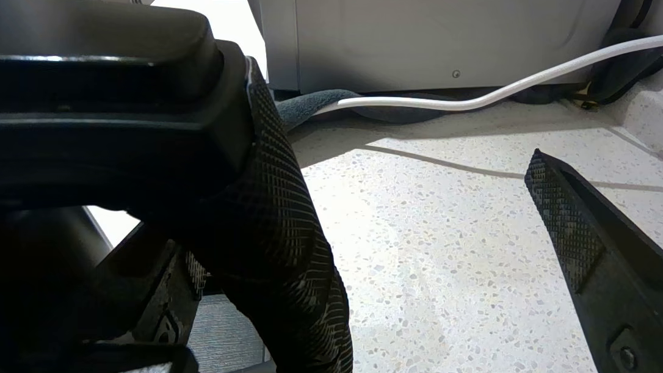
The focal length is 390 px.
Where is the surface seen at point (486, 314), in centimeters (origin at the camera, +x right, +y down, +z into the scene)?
(9.4, 7.7, 23.4)

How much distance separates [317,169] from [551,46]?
0.893 feet

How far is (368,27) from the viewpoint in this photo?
351mm

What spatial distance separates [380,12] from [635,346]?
1.077 ft

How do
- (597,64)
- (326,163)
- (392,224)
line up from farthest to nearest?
(597,64), (326,163), (392,224)

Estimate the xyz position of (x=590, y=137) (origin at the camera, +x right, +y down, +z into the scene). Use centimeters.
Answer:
(26.0, -4.9, 38.0)

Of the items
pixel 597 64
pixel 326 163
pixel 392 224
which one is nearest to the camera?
pixel 392 224

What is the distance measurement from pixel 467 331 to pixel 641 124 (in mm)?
310

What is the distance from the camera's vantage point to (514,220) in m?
0.294

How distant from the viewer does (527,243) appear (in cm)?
27.5

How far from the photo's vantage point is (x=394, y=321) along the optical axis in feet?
0.757

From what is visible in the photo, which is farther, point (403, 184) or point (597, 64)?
point (597, 64)

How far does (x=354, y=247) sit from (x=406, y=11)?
0.217 metres

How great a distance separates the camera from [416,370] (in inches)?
8.20

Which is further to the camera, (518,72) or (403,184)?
(518,72)

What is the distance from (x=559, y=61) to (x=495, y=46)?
8.0cm

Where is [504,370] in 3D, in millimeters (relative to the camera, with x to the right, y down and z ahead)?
(93, 99, 207)

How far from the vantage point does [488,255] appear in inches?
10.54

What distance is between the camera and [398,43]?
366mm

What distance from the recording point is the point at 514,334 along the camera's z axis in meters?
0.223

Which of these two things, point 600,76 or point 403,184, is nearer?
point 403,184

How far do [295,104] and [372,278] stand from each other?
0.523 ft

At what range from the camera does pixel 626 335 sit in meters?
0.074
